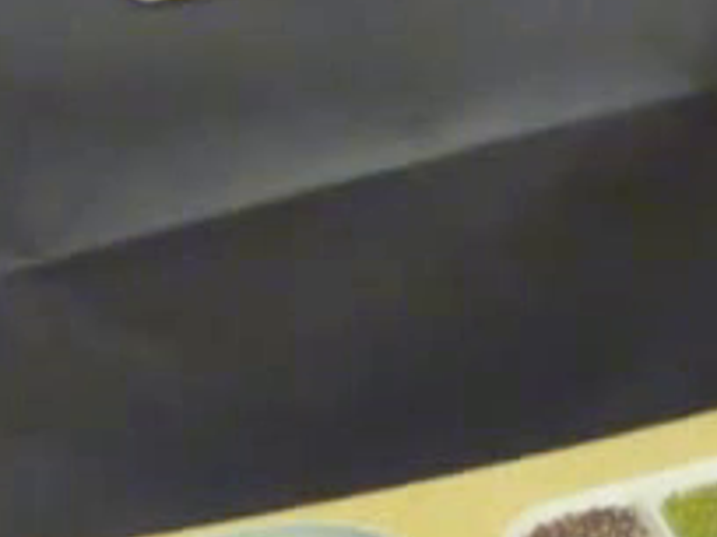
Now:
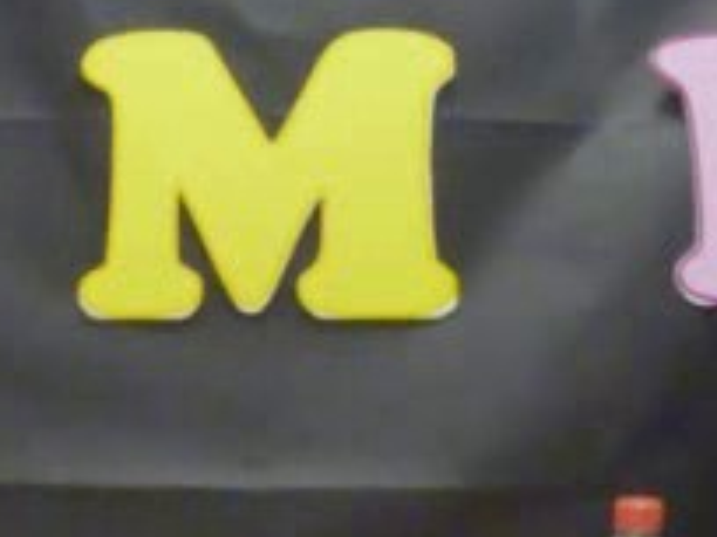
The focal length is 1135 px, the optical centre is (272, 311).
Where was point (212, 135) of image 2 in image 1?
out of view
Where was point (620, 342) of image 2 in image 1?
out of view
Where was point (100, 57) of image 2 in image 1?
out of view
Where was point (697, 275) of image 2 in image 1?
out of view
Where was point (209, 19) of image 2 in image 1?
out of view
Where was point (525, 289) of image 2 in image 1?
out of view
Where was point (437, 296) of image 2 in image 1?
out of view
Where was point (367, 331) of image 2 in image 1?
out of view
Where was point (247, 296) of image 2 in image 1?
out of view
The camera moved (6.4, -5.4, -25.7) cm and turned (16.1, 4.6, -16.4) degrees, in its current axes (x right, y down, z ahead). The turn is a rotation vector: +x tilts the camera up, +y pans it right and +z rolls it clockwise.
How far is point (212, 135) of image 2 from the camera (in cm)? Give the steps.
In image 1: out of view, so can't triangulate
Depth by eye ≈ 104.1 cm
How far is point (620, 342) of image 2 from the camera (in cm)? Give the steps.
In image 1: out of view, so can't triangulate
Depth by eye ≈ 100.3 cm
